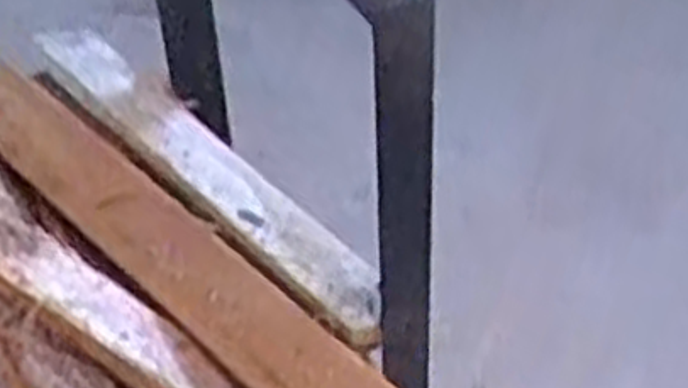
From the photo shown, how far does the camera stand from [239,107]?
1.173 meters

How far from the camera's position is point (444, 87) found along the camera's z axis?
2474 millimetres

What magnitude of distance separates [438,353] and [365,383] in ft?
4.976

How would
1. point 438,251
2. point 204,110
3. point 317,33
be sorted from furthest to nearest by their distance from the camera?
point 438,251, point 204,110, point 317,33

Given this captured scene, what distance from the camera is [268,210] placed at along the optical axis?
96.6 centimetres

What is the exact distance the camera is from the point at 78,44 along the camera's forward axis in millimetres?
1174

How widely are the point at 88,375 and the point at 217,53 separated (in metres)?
0.428

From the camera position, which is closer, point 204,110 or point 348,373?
point 348,373

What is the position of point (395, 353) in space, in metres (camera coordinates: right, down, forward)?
(0.037, 0.115, 0.856)

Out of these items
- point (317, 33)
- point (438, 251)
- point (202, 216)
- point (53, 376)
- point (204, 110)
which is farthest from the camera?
point (438, 251)

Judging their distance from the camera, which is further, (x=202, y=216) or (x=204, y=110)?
(x=204, y=110)

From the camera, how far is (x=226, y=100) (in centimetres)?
118.1

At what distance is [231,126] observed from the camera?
119.4 cm

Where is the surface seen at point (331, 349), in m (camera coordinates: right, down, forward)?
(-0.009, 0.108, 0.830)

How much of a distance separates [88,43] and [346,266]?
41.9cm

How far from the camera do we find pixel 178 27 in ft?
3.813

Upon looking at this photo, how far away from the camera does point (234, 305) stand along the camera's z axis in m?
0.866

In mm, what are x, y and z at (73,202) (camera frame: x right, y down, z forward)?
(-217, 8, 989)

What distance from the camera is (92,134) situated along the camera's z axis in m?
1.048

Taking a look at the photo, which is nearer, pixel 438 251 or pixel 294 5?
pixel 294 5

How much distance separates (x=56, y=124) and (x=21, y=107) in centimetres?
3.9

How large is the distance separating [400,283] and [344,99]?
28.0 cm

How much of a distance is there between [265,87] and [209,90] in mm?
75
